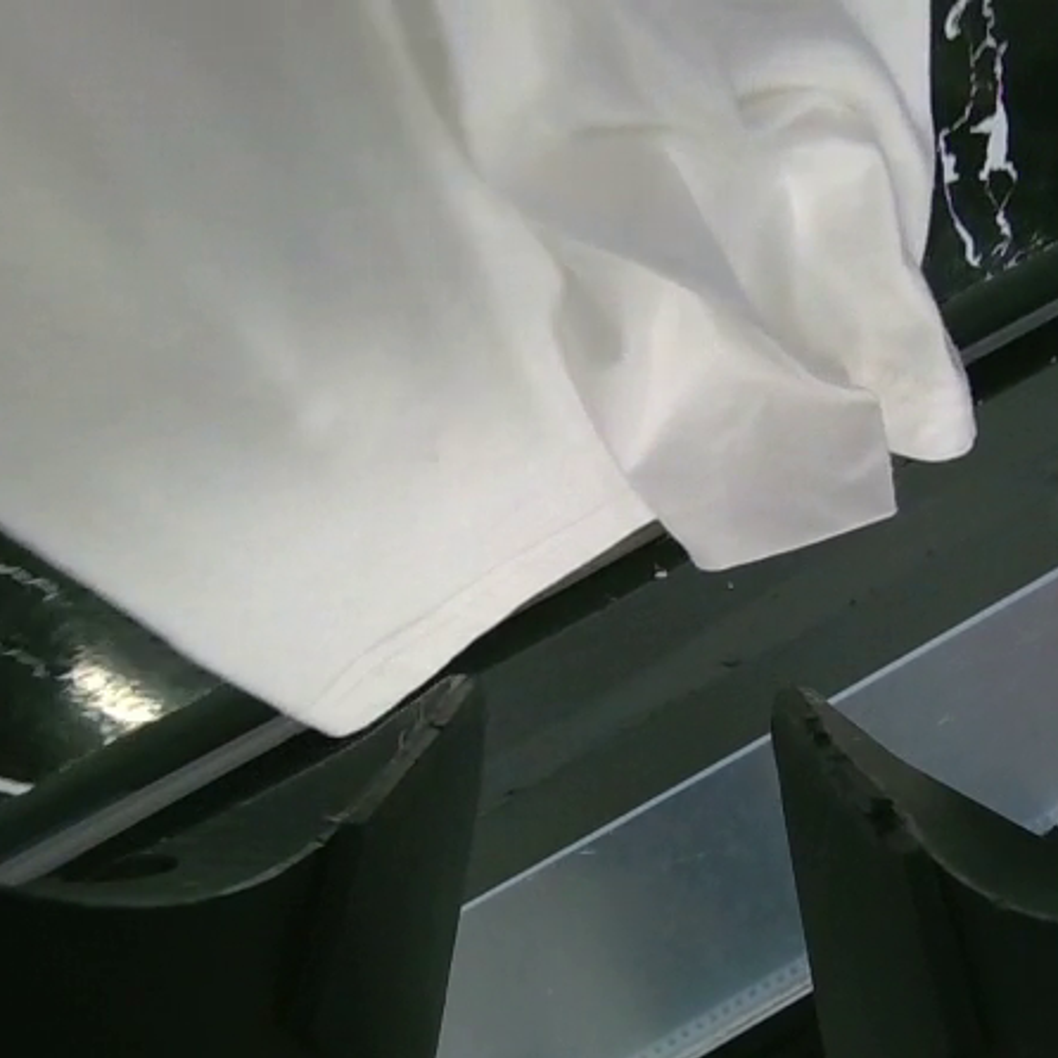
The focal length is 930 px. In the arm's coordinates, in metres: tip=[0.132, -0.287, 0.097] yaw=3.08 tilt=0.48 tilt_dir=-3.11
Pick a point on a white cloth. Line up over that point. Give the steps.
White cloth: at (323, 319)
Going straight down, the gripper lands at: (470, 434)
Gap right in the image ≈ -0.022 m
Gap up in the image ≈ 0.033 m
Image right, in the arm's axes = (cos(yaw), sin(yaw)) = (cos(3.08), sin(3.08)) = (-0.998, 0.062)
Image up, in the arm's axes = (-sin(yaw), cos(yaw)) = (-0.062, -0.998)
Move = gap right × image right + gap up × image up = -0.022 × (-0.998, 0.062) + 0.033 × (-0.062, -0.998) = (0.020, -0.034) m
New position = tip + move = (0.132, -0.287) + (0.020, -0.034) = (0.152, -0.321) m
Length of the move = √(0.020² + (-0.034)²) = 0.039 m
Lined up before moving (within 0.02 m)? 0.039 ≥ 0.02, so no
